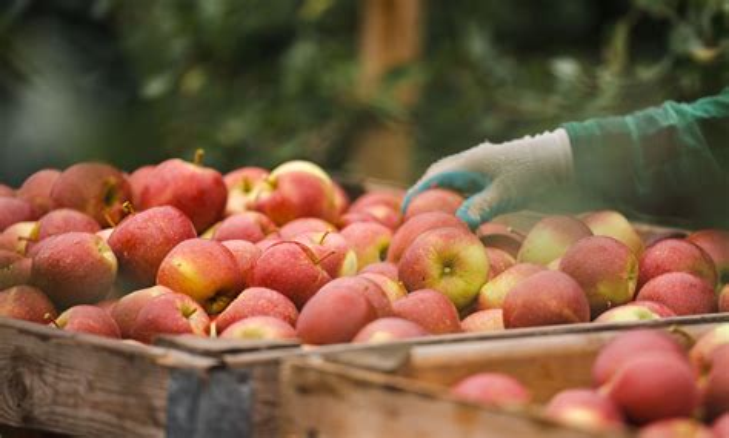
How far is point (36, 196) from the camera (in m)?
2.787
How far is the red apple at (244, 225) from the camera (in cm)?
266.6
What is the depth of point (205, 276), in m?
2.499
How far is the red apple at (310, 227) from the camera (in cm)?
267.9
